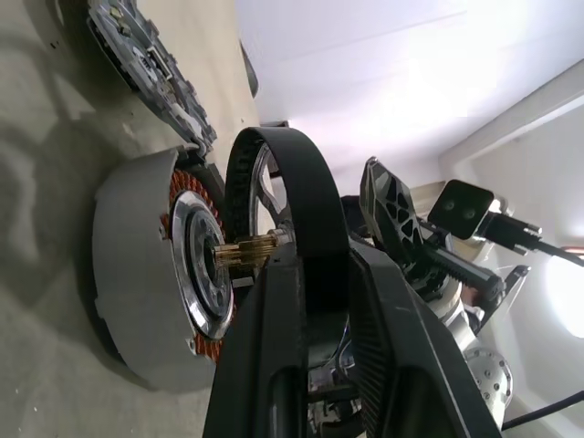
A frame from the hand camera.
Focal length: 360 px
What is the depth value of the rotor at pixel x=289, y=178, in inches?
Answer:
3.8 inches
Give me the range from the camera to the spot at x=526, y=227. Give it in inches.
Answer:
8.8 inches
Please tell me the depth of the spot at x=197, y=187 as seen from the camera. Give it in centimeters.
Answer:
16.0 centimeters
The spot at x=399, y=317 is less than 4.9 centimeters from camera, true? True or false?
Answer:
false
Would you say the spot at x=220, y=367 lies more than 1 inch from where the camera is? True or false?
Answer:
true
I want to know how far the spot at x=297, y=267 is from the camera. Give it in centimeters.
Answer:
7.7 centimeters
